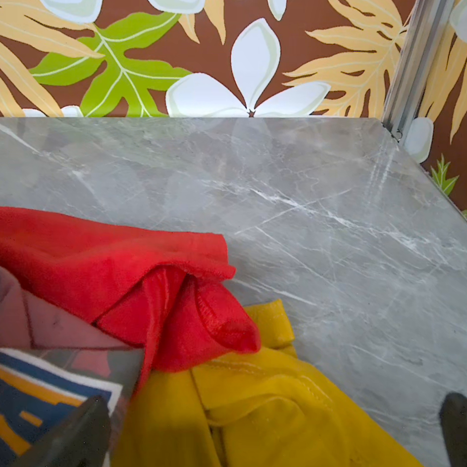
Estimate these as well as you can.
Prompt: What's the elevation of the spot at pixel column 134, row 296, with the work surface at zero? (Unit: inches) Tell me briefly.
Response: It's 3.0 inches up.

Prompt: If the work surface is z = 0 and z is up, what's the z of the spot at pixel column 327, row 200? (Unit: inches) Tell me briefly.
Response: Its height is 0.0 inches.

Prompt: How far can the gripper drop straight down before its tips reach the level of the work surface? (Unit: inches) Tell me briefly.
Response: I'd estimate 3.7 inches.

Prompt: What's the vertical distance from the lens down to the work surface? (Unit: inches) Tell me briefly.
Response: The camera is at 7.7 inches.

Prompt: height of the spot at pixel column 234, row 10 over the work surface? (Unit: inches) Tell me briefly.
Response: Its height is 4.3 inches.

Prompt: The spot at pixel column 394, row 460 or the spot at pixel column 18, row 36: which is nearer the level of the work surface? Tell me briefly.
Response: It's the spot at pixel column 394, row 460.

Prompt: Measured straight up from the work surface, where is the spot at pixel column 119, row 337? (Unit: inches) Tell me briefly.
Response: Its height is 2.5 inches.

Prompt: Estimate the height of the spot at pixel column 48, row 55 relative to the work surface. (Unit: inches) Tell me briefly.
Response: Its height is 2.1 inches.

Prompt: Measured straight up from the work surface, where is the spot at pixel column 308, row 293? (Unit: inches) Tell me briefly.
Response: Its height is 0.0 inches.

